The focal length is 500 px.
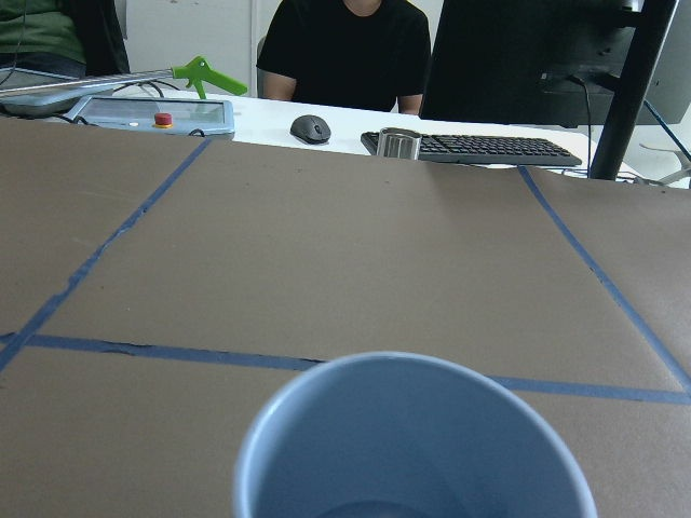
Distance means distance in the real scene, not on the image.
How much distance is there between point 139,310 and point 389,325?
6.34 inches

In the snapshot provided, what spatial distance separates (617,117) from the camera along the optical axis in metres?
0.693

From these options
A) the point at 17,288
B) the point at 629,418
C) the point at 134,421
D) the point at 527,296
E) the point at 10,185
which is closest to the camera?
the point at 134,421

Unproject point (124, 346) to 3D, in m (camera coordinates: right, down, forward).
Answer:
(-0.127, 0.051, 0.286)

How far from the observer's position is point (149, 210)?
444mm

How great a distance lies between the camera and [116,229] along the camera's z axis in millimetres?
409

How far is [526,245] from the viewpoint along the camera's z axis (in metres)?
0.457

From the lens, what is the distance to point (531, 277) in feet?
1.331

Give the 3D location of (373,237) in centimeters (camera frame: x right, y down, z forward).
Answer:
(2.3, -1.7, 44.0)

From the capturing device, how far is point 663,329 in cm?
35.8

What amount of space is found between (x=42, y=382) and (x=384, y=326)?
0.197 m

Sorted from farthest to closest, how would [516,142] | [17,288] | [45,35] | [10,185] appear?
[45,35] → [516,142] → [10,185] → [17,288]

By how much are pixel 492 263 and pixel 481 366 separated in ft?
0.450

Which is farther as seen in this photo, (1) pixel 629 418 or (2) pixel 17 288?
(2) pixel 17 288

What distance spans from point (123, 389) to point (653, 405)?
11.64 inches

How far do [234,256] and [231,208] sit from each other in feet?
0.297

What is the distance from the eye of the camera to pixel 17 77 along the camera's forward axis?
1.086 meters

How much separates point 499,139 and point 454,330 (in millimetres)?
858

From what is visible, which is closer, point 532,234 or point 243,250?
point 243,250

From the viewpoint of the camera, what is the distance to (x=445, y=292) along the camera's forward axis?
37.3 centimetres

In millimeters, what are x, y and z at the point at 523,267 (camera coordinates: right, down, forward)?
(149, 8, 421)

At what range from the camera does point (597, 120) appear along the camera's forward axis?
76.6cm

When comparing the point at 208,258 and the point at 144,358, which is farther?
the point at 208,258
